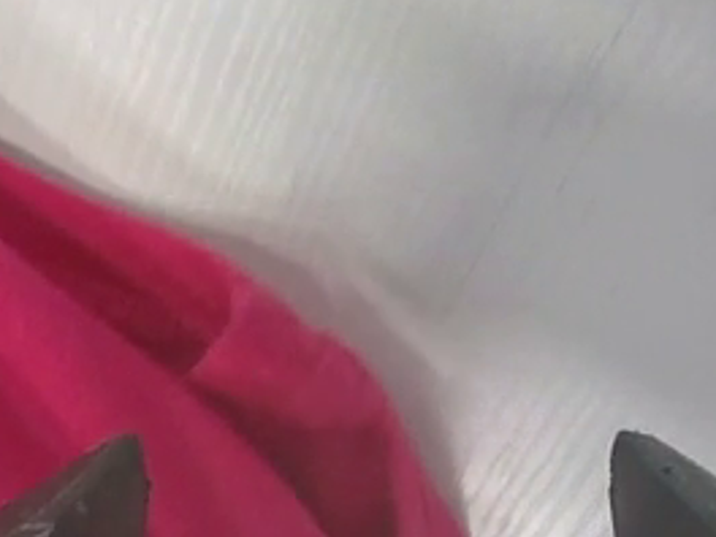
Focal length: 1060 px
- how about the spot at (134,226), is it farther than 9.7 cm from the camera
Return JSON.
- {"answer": true}
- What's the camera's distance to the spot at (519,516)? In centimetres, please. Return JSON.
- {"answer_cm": 19.3}
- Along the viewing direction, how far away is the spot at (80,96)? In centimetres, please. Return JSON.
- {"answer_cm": 21.1}
